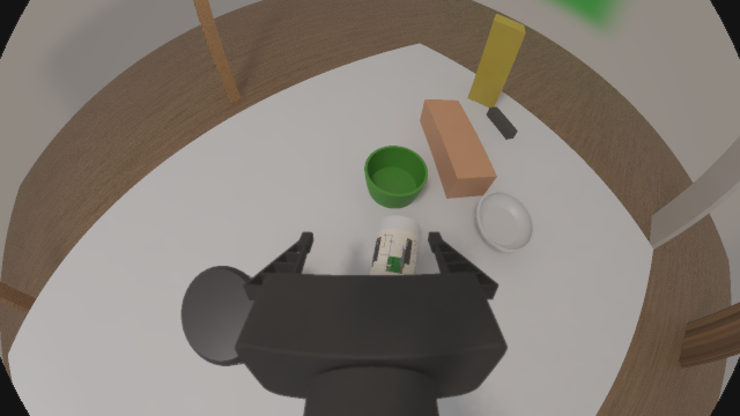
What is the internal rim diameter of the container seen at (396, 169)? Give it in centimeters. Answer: approx. 7.0 centimetres
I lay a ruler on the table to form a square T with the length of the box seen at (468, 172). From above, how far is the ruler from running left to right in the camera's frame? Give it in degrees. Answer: approx. 10 degrees
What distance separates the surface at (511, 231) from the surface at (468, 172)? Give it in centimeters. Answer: approx. 10.0 centimetres
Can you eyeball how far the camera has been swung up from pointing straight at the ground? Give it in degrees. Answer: approx. 29 degrees
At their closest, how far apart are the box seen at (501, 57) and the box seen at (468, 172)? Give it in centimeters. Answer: approx. 9.5 centimetres
